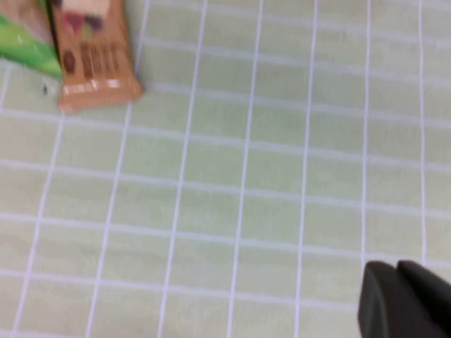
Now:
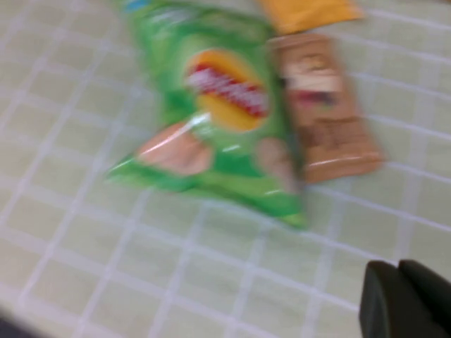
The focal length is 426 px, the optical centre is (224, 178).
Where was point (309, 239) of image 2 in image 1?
[163, 185]
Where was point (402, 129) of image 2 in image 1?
[236, 56]
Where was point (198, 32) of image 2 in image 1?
out of view
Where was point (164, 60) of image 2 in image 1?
out of view
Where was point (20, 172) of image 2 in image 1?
out of view
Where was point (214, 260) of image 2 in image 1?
[72, 226]
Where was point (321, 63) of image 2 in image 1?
out of view
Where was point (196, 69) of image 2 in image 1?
out of view
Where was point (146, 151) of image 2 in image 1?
out of view
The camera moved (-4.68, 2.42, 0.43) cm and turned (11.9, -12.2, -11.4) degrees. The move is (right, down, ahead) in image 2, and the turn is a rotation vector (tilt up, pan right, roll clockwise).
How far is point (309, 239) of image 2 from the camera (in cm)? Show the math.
Match in image 1: (163, 185)
Lens distortion: small
With the camera's turn undone = (163, 185) rotated by (-11.9, 12.2, 11.4) degrees = (244, 271)
Disparity in x = 244 - 309 = -65 px
Pixels from centre = 244 - 224 = 20 px
Depth = (focal length * move right - pixels from centre * move ahead) / disparity = (426 * (-4.68) - 20 * 0.43) / (-65) = (-1993.68 - 8.6) / (-65) = -2002.28 / (-65) = 30.8 cm
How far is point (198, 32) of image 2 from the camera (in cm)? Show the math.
Match in image 1: out of view, so can't triangulate
Depth ~ 30.5 cm
